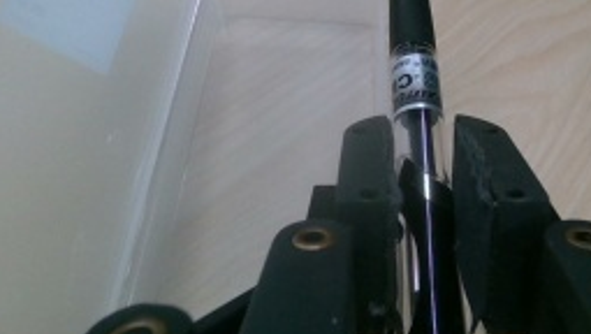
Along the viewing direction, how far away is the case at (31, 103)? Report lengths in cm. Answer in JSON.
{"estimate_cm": 14.7}

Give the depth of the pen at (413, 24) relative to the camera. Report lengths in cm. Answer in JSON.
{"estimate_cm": 10.8}

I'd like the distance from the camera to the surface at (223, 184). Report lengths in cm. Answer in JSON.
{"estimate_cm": 17.9}

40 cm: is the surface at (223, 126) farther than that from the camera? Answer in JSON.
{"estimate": false}

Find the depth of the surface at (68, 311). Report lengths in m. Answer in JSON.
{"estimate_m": 0.141}

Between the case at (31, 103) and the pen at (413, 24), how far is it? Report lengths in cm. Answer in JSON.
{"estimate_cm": 10.5}

